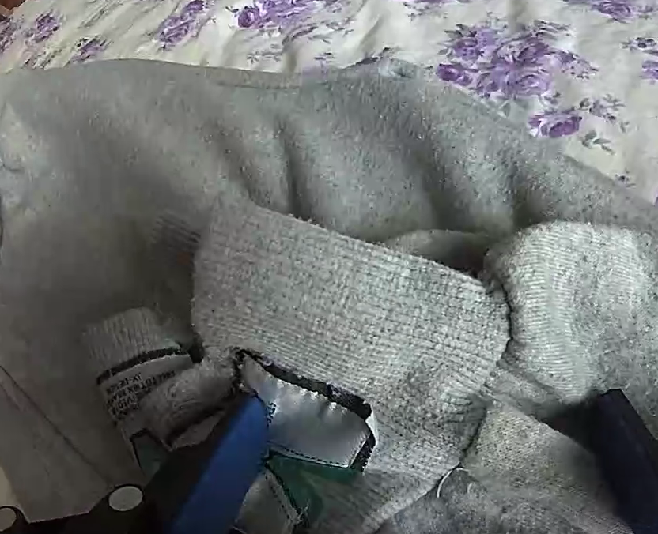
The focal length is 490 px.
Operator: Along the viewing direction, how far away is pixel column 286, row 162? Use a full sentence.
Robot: The estimated depth of pixel column 286, row 162 from the camera is 16.5 centimeters.
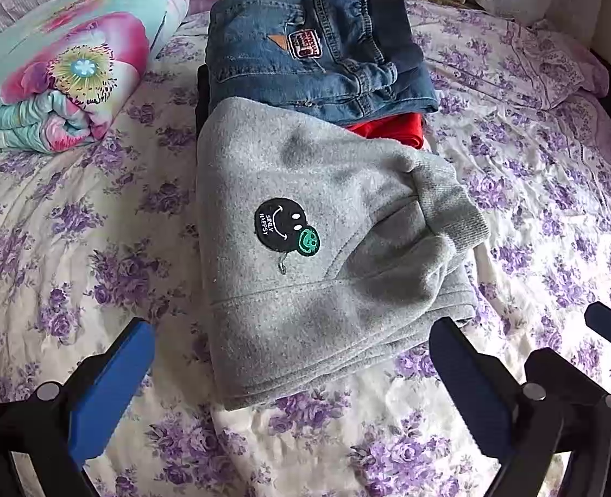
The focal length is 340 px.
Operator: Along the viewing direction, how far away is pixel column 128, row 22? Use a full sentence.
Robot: The estimated depth of pixel column 128, row 22 from the camera is 34.9 centimeters.
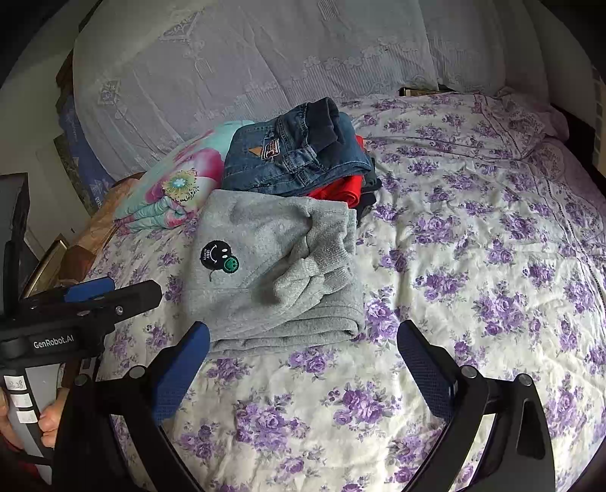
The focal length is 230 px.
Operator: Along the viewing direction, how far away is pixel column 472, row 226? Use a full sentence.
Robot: The estimated depth of pixel column 472, row 226 from the camera is 27.8 centimeters.
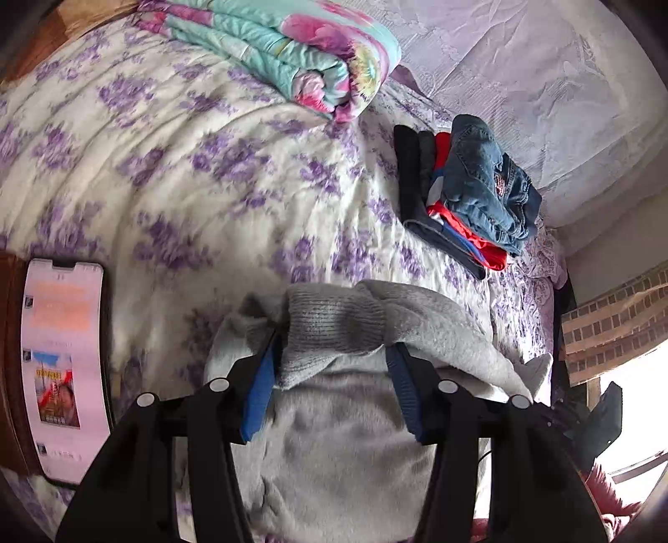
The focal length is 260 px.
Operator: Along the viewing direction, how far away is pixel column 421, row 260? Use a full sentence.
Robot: The estimated depth of pixel column 421, row 260 from the camera is 33.2 centimeters.
